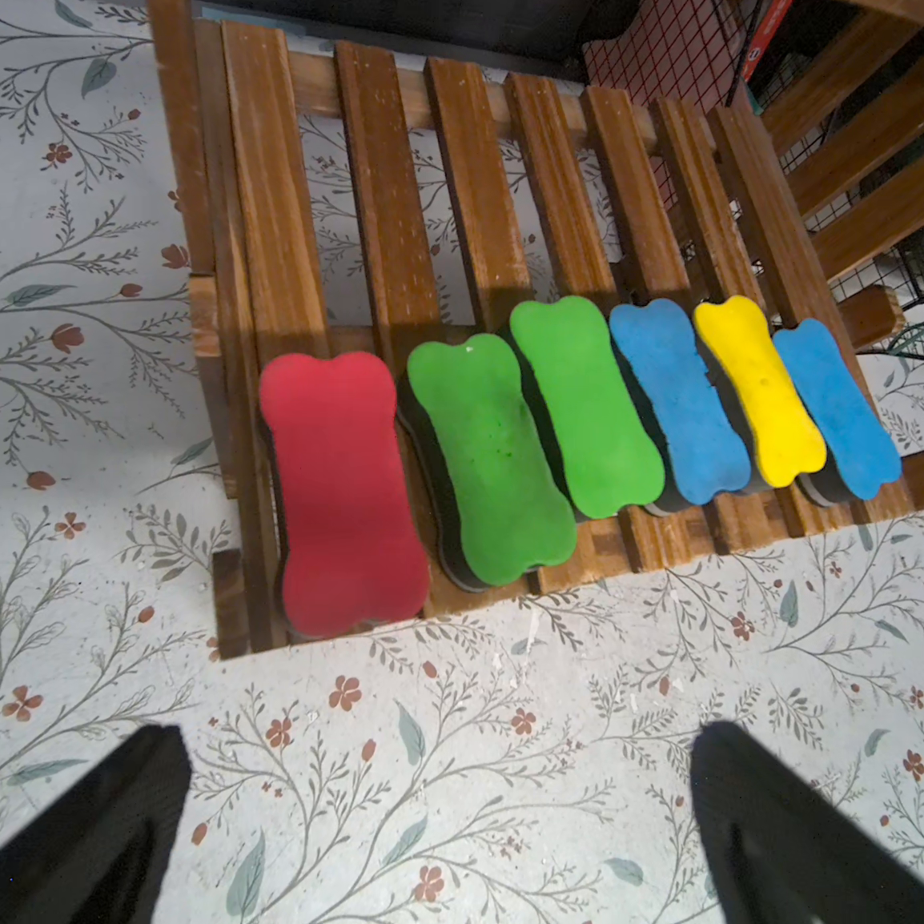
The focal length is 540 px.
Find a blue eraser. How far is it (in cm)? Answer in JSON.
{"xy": [652, 334], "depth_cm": 19.1}
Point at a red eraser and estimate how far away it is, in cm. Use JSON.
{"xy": [359, 571], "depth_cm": 13.3}
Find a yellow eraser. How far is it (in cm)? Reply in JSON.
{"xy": [785, 443], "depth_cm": 19.5}
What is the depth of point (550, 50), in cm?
50.1
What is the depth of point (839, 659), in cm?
39.1
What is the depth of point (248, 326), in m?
0.166
